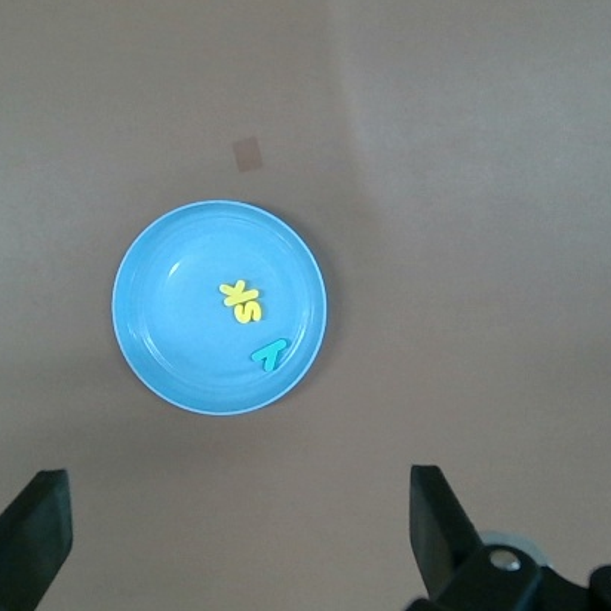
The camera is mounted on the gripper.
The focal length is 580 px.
jaw tip to the blue plate at (157, 329) distance = 0.399 m.
